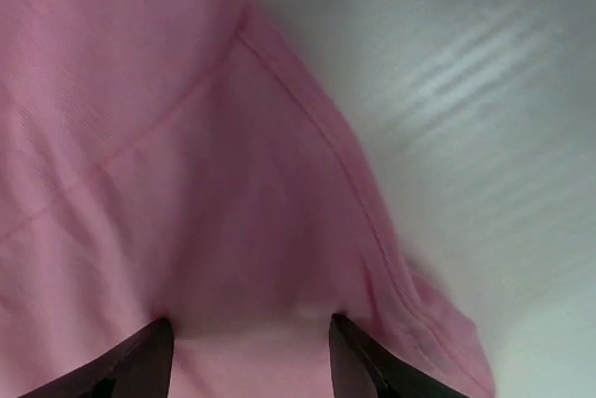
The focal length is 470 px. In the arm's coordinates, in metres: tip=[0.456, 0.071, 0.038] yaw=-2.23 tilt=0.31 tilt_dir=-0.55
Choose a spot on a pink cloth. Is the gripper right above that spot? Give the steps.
Pink cloth: at (115, 156)
Where the gripper would land: (250, 324)
Offset right in the picture: about -0.034 m
Offset up in the picture: about 0.056 m
Picture right, in the arm's axes = (cos(yaw), sin(yaw)) = (cos(-2.23), sin(-2.23)) = (-0.612, -0.790)
Picture up, in the arm's axes = (-sin(yaw), cos(yaw)) = (0.790, -0.612)
Move = offset right * picture right + offset up * picture up = -0.034 * (-0.612, -0.790) + 0.056 * (0.790, -0.612) = (0.065, -0.007) m
New position = tip + move = (0.456, 0.071) + (0.065, -0.007) = (0.521, 0.064) m
Length of the move = sqrt(0.065^2 + (-0.007)^2) = 0.065 m
Lined up (within 0.02 m)? 0.065 >= 0.02, so no
